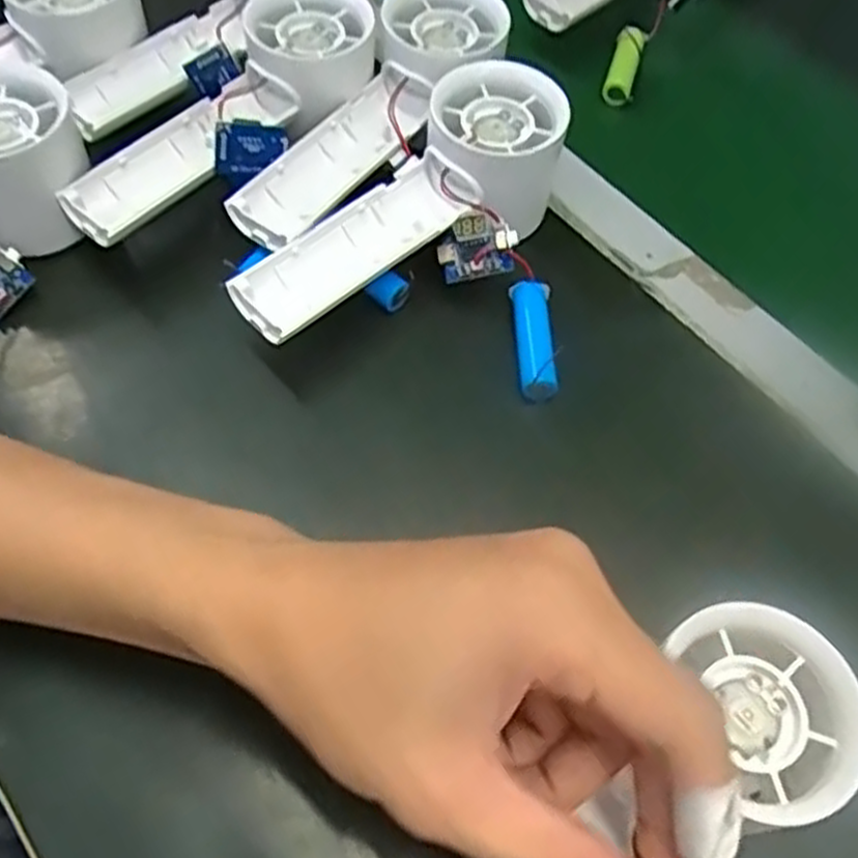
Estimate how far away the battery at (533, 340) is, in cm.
33.9
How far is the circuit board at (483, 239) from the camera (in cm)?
34.0
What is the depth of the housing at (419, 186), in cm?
34.8
